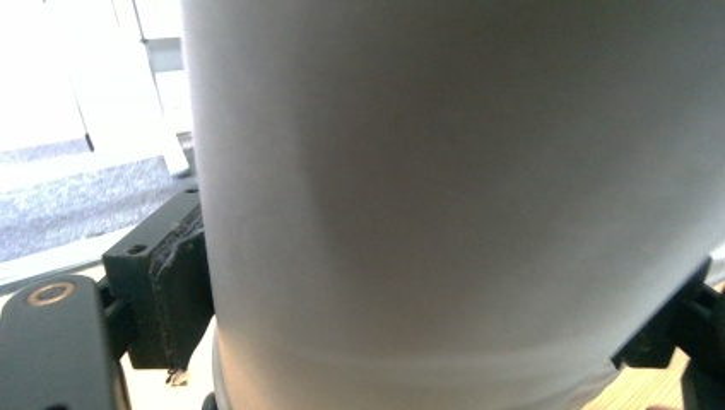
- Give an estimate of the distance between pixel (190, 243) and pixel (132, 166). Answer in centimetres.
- Approximately 158.7 centimeters.
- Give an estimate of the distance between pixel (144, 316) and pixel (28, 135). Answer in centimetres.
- Approximately 178.2 centimeters.
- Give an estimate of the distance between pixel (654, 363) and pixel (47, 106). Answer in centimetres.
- Approximately 187.9 centimeters.
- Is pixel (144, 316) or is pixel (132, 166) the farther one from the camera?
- Pixel (132, 166).
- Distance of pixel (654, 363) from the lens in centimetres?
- Approximately 7.5 centimeters.
